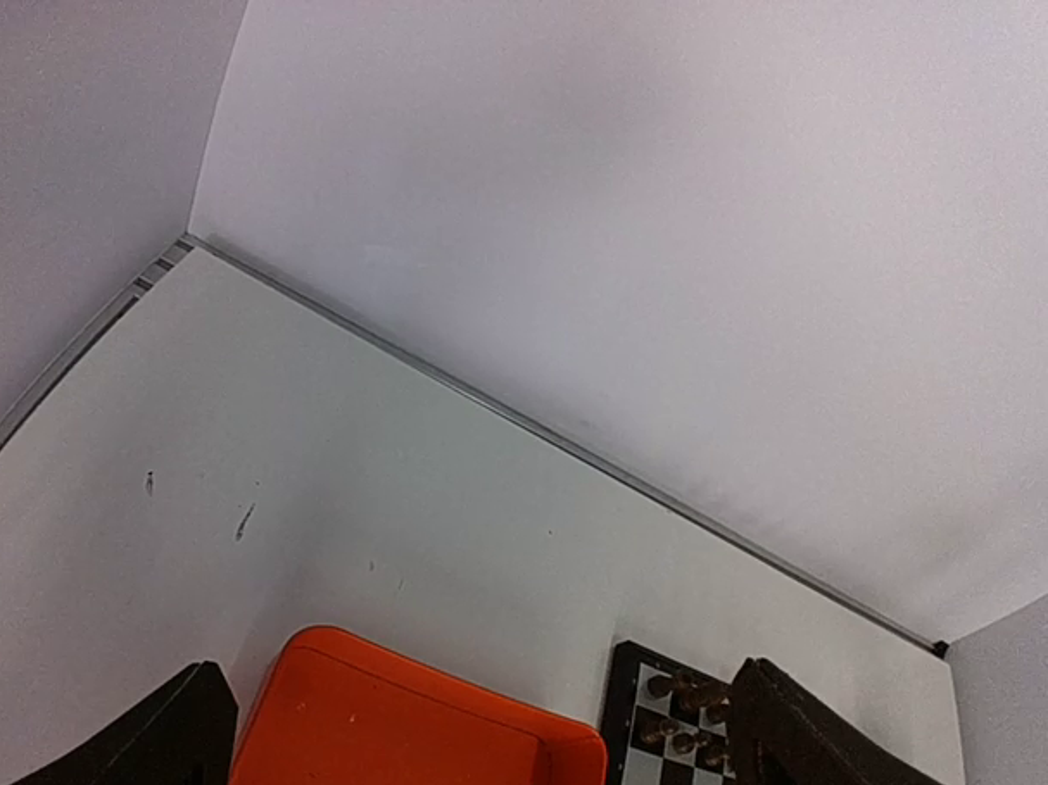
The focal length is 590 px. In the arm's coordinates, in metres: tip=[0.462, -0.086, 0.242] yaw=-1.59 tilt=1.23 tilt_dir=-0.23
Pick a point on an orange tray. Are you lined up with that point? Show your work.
Orange tray: at (427, 744)
Spot straight below the gripper: (250, 772)
Offset right in the picture ≈ 0.096 m
Offset up in the picture ≈ 0.030 m
Picture right, in the arm's axes = (cos(yaw), sin(yaw)) = (cos(-1.59), sin(-1.59)) = (-0.019, -1.000)
Picture up, in the arm's axes = (-sin(yaw), cos(yaw)) = (1.000, -0.019)
Move = offset right × picture right + offset up × picture up = 0.096 × (-0.019, -1.000) + 0.030 × (1.000, -0.019) = (0.028, -0.097) m
Target = tip + move = (0.462, -0.086) + (0.028, -0.097) = (0.490, -0.183) m
Distance to move = √(0.028² + (-0.097)²) = 0.101 m
Lined up (within 0.02 m)? 0.101 ≥ 0.02, so no
